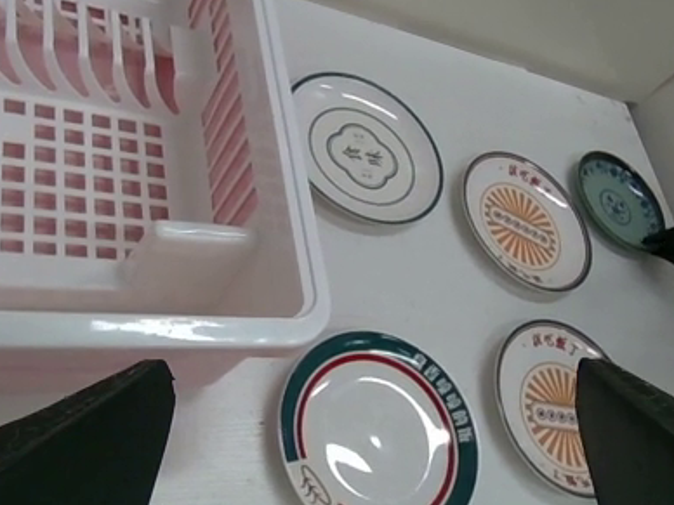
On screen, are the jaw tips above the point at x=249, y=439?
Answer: yes
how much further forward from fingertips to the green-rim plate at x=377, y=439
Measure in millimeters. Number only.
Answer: 172
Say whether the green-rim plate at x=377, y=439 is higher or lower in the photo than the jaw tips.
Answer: lower
